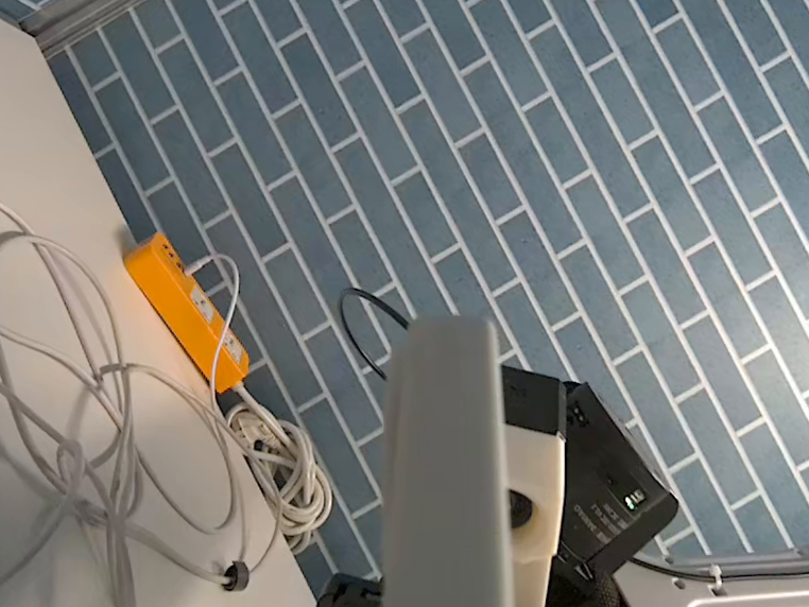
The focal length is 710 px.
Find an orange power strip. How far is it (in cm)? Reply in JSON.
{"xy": [173, 292], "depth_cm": 67.3}
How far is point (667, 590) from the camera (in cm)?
35.1
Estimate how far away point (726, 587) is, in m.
0.374
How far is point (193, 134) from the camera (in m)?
0.778
